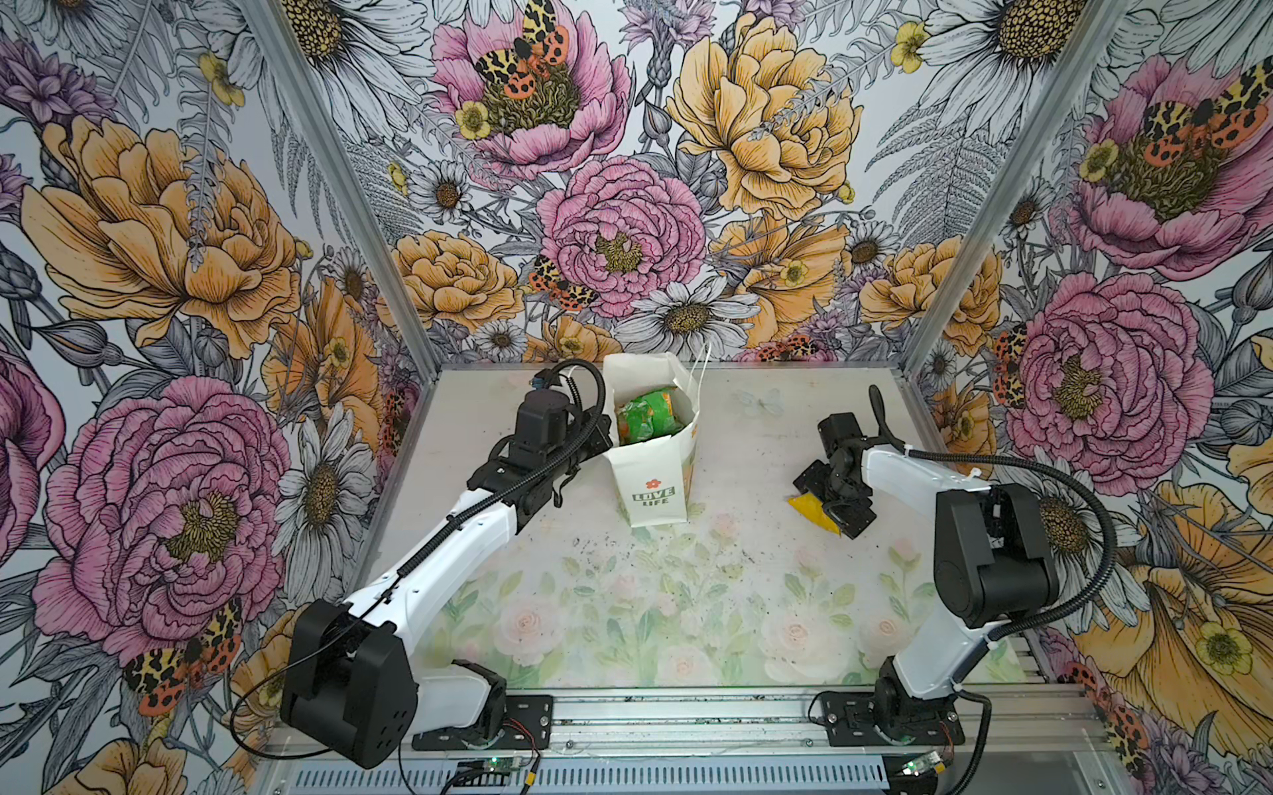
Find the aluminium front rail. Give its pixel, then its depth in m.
(739, 723), 0.769 m
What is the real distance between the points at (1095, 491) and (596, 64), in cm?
101.6
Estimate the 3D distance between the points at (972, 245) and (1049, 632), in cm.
72.1
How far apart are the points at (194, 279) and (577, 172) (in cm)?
58.7
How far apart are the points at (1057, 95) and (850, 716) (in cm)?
101.7
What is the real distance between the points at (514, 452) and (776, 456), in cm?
63.7
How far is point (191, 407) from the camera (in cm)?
62.1
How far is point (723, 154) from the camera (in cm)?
89.8
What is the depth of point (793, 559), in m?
0.930
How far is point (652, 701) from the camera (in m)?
0.789
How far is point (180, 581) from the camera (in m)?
0.608
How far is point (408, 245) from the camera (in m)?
1.027
